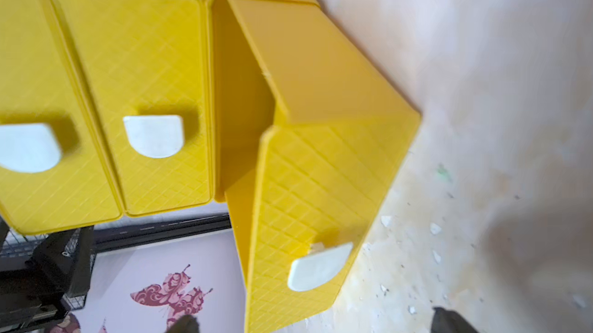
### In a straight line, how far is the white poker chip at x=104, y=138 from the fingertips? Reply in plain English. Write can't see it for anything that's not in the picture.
can't see it

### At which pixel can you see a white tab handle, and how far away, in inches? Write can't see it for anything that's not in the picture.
x=319, y=271, 6.9 in

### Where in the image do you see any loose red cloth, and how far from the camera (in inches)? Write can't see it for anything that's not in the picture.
can't see it

